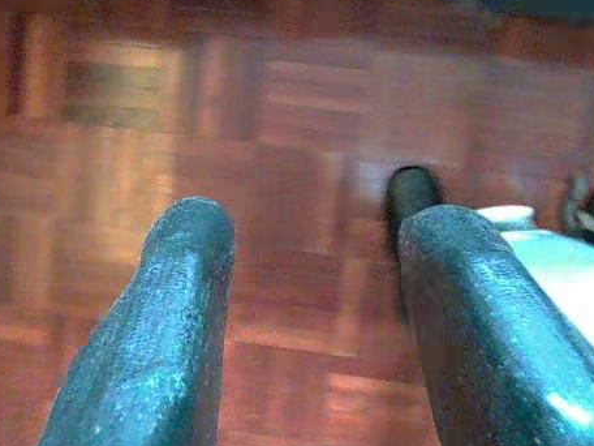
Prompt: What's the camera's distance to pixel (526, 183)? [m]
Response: 0.659

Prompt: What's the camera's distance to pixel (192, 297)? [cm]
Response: 6.7

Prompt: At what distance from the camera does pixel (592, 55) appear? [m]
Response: 0.632

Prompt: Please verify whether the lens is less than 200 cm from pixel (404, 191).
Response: Yes.

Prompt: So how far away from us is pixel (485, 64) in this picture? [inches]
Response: 24.9

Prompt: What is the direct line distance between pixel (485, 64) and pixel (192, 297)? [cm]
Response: 64.6

